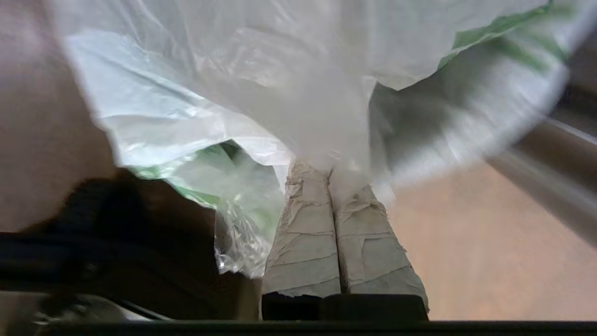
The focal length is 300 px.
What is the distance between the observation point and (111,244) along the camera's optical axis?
1.218ft

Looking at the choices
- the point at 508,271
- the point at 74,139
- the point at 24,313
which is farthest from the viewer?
the point at 508,271

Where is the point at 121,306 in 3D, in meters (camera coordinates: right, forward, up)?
(-0.186, 0.311, -0.144)

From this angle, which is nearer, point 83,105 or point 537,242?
point 83,105

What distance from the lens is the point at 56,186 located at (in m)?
0.53

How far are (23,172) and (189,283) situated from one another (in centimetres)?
38.6

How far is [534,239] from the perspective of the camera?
0.60m

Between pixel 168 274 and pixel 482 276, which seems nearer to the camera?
pixel 168 274

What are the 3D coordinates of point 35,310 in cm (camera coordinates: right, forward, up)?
(-25.8, 29.2, -13.9)

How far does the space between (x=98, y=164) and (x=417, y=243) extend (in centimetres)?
61.1

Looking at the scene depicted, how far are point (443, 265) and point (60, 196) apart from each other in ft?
2.50

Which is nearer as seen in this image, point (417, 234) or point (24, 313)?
point (24, 313)

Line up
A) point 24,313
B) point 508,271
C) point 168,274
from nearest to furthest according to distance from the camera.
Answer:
1. point 24,313
2. point 168,274
3. point 508,271

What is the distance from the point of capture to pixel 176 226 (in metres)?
0.57

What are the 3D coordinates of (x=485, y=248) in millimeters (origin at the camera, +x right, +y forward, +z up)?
(380, 608, -161)

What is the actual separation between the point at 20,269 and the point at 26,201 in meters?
0.32

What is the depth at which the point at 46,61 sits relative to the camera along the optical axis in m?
0.43

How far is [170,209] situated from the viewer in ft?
1.83

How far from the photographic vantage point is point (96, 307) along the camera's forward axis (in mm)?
306

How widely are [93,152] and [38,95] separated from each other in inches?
4.32

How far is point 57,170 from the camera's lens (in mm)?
517

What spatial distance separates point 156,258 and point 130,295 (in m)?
0.07

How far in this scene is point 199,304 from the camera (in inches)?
15.12
